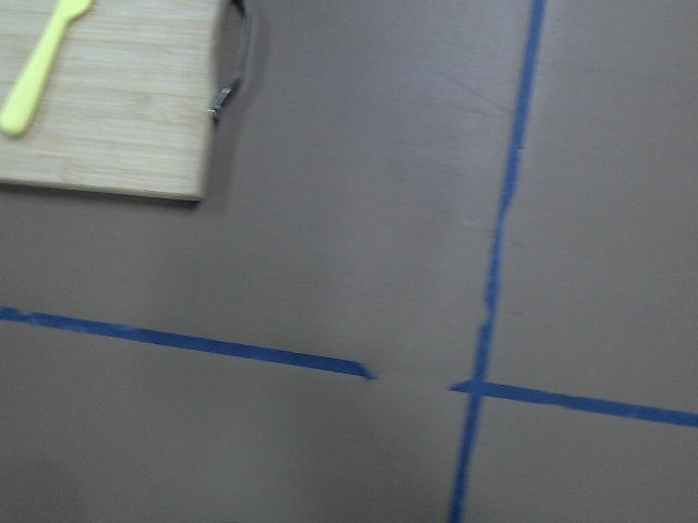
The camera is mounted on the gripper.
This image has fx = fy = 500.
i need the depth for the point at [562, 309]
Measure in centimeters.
About 36.5 cm.
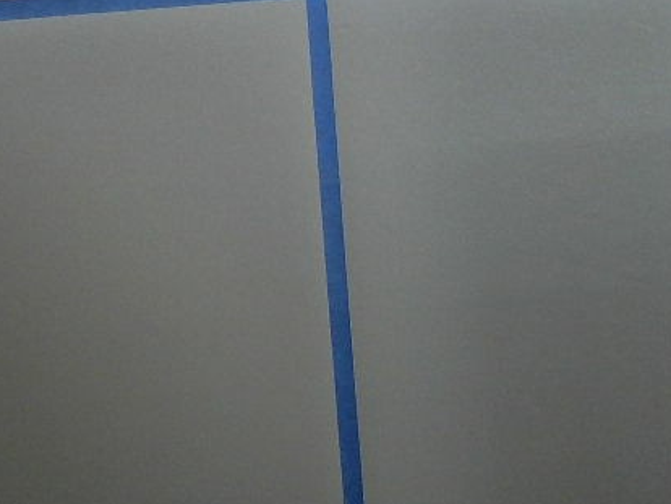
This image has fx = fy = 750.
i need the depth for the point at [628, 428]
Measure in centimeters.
About 38.5 cm.
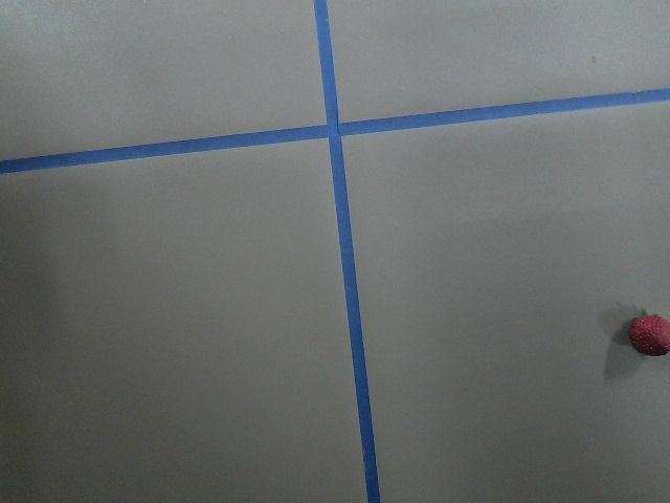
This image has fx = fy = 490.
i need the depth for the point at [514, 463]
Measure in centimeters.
About 38.1 cm.
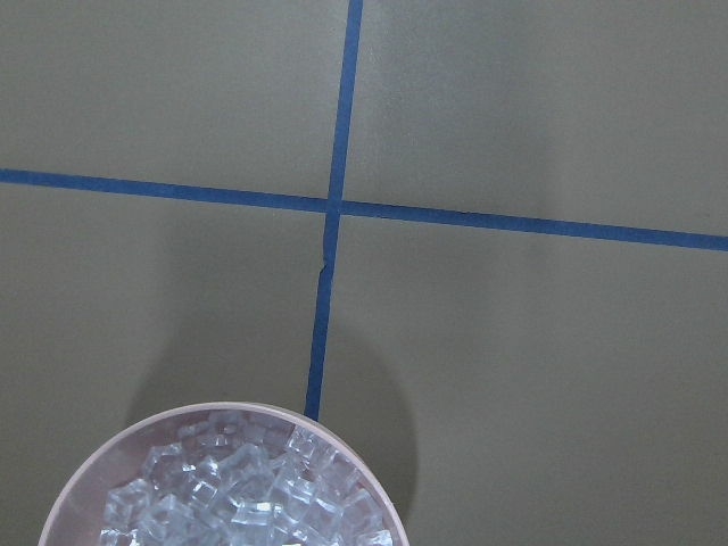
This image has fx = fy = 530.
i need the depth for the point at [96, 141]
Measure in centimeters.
About 38.2 cm.
